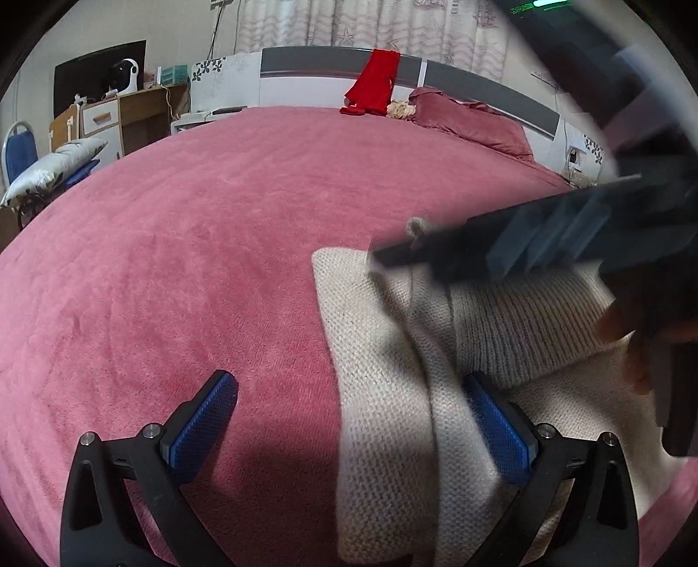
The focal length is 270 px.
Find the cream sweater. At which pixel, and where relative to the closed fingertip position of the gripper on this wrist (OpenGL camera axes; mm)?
[393, 392], offset (20, -9, 13)

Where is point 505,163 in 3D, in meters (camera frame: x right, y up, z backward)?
(0.481, 0.413, -0.653)

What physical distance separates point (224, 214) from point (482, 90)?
63.96 inches

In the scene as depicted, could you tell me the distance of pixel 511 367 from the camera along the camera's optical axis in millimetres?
126

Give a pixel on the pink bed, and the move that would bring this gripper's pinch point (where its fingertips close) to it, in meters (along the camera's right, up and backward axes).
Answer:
(197, 261), offset (-0.105, 0.059, -0.033)

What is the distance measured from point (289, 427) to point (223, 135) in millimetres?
641

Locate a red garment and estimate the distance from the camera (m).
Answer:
(374, 82), 1.077 m

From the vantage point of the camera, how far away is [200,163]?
1.067ft

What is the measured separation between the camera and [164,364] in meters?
0.110

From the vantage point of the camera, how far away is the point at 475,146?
0.752 m

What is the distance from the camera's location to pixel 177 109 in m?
1.246

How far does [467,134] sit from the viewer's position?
103.0 cm

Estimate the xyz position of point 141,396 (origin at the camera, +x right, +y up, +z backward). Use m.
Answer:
(-0.101, -0.048, -0.096)

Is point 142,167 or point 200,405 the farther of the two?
point 142,167

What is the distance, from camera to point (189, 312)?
0.134 m

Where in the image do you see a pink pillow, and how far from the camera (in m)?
[470, 124], 1.033 m

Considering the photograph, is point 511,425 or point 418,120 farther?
point 418,120

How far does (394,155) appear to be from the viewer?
0.428 meters

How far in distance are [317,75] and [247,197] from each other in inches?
58.17

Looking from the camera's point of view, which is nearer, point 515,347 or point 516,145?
point 515,347
